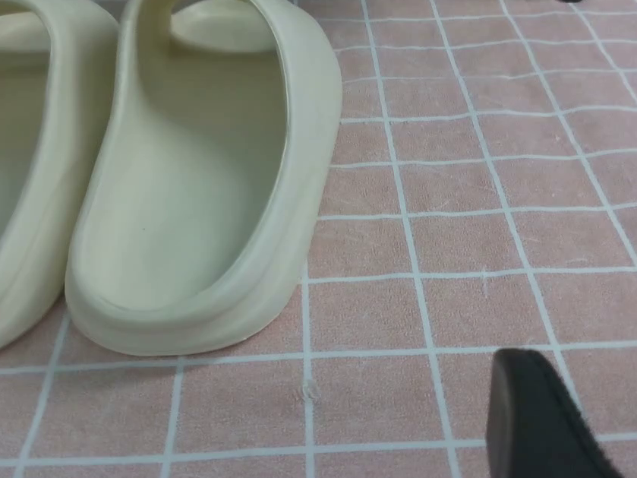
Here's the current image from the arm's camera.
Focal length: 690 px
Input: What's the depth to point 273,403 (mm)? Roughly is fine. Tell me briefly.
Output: 289 millimeters.
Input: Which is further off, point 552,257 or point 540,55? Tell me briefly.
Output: Point 540,55.
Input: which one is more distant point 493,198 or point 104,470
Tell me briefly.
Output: Point 493,198 is further.
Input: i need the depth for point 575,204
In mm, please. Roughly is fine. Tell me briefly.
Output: I'd estimate 369 millimeters.
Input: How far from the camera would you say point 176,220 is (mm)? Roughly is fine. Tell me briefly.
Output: Maybe 326 millimeters.
